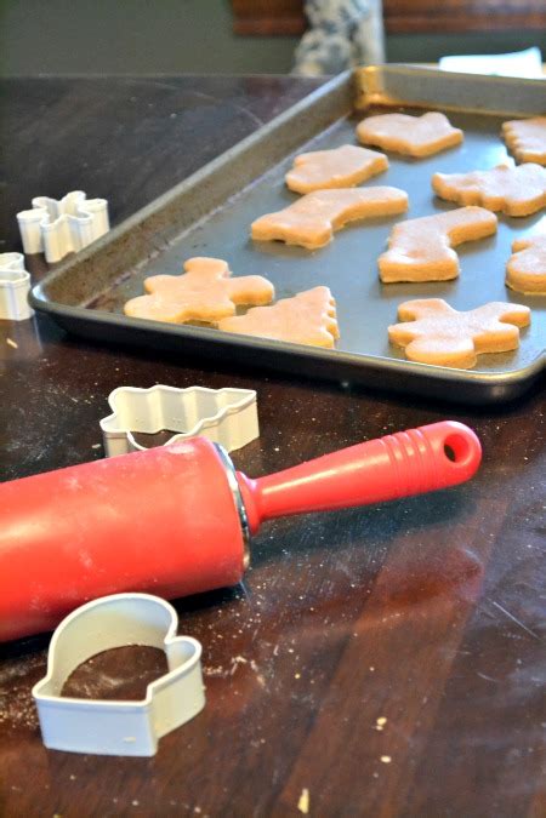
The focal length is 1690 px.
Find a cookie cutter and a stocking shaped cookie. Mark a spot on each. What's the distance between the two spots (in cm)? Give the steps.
Cookie cutter: at (119, 714), depth ≈ 63.6 cm
Stocking shaped cookie: at (326, 215), depth ≈ 96.6 cm
Difference in the image plane ≈ 24.3 cm
Depth difference = 96.6 − 63.6 = 33.0 cm
Total distance = √(difference in the image plane² + depth difference²) = √(24.3² + 33.0²) = 41.0 cm
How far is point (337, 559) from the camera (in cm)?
71.6
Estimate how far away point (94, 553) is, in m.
0.669
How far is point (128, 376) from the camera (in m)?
0.845
